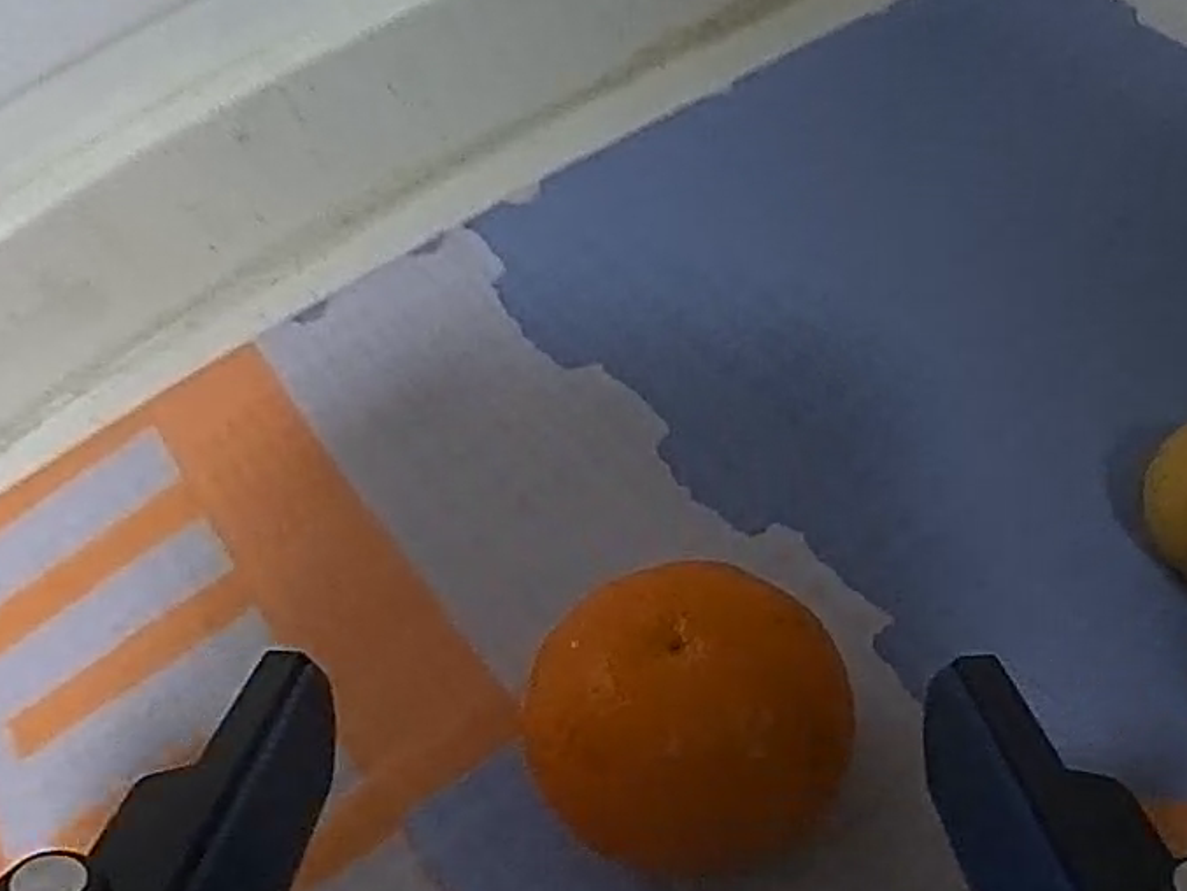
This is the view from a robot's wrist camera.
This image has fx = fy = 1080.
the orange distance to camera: 11.4 centimetres
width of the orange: 3.9 centimetres
